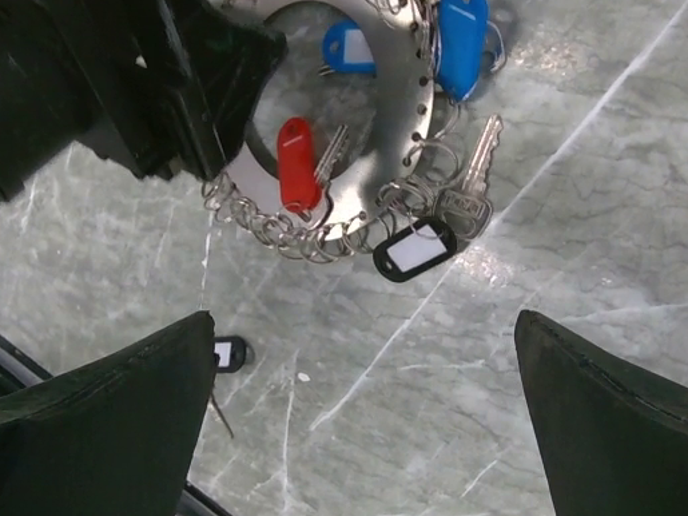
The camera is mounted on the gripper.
What side-to-side motion aligns the claw with the silver key located at (476,181)?
=> Right by 4.5 cm
Suppose you drive the end effector forward by 15 cm. Would you still come up short of the silver key located at (476,181)? True or false?
=> False
